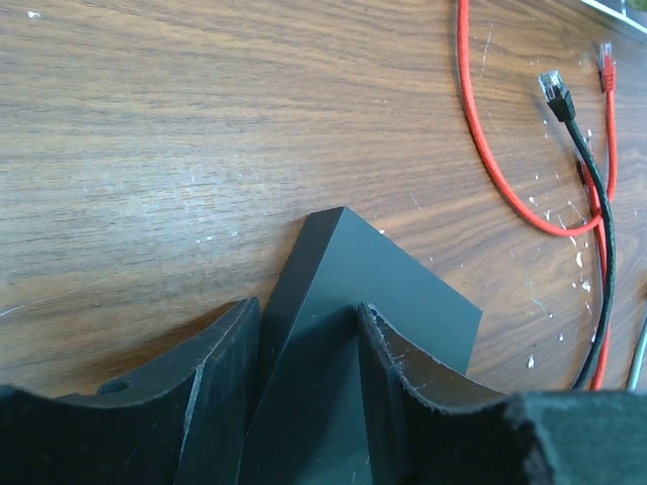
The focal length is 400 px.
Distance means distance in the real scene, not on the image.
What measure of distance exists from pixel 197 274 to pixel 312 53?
0.110m

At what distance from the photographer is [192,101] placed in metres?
0.143

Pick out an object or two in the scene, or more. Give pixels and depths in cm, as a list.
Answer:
- switch (404, 293): 16.6 cm
- free connector (555, 90): 28.1 cm

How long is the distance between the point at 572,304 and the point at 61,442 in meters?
0.348

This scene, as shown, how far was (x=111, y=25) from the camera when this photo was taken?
129mm

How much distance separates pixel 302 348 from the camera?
0.137 m

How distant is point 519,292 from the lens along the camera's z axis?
265mm

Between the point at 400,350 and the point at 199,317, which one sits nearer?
the point at 400,350

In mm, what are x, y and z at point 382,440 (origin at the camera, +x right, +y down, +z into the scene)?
(11, 42, 86)

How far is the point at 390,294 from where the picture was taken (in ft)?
0.528

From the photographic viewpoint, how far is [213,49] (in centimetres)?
14.9

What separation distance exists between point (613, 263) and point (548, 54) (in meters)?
0.184

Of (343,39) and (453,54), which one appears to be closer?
(343,39)

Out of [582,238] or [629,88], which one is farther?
[629,88]

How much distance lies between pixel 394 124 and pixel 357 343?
0.380ft

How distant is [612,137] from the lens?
36.4 centimetres

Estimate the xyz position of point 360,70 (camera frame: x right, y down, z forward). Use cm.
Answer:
(1.5, -8.6, 19.2)

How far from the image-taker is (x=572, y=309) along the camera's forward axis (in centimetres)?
30.9
